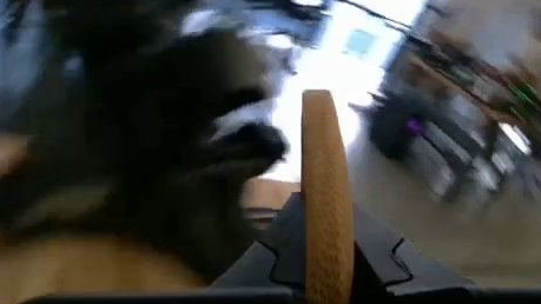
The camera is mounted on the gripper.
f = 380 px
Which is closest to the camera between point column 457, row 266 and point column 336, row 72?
Point column 457, row 266 is closer.
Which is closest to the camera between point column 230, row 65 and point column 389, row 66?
Point column 230, row 65 is closer.
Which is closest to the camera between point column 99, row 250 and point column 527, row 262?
Point column 99, row 250 is closer.
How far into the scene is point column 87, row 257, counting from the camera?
Roughly 0.50 metres from the viewpoint.
